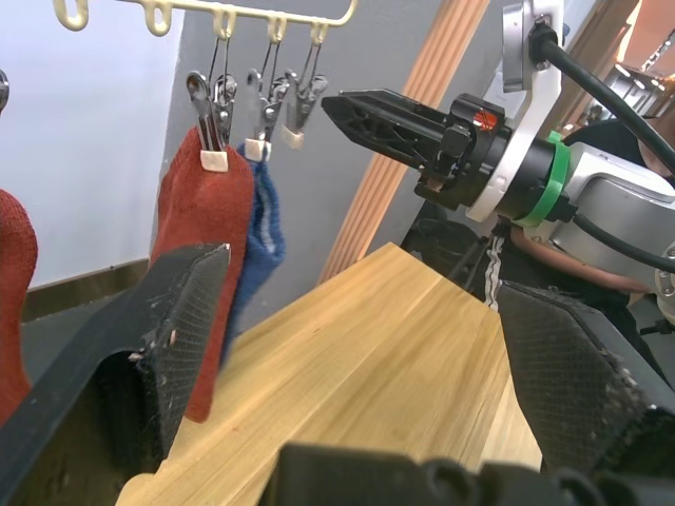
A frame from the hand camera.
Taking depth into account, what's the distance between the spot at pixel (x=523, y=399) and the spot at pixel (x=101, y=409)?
8.3 centimeters

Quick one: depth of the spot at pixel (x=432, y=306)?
57.2 centimeters

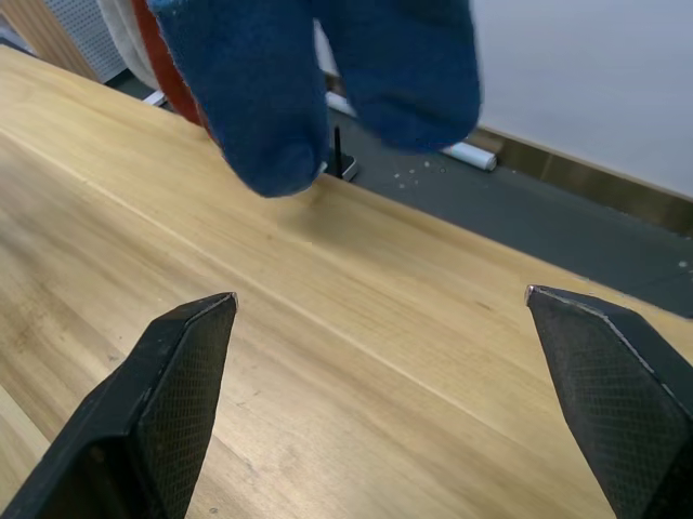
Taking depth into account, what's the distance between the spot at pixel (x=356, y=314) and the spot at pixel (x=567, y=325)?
20.5 centimeters

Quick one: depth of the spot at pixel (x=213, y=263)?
32.6 centimeters

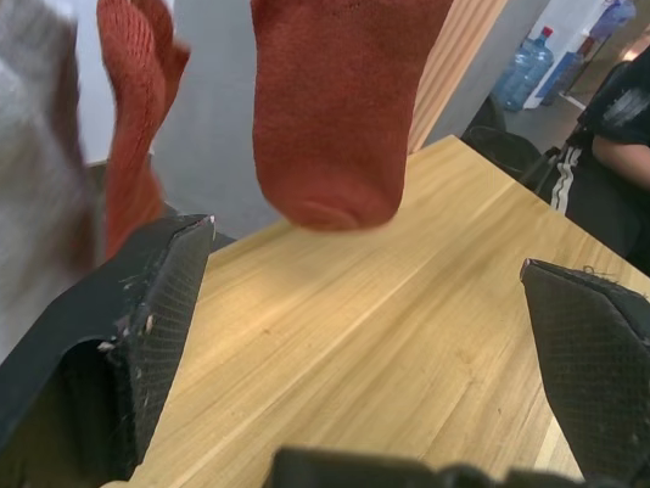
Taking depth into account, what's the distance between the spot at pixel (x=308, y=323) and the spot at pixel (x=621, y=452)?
28.2 centimeters

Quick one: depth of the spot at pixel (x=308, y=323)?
34.5 centimeters

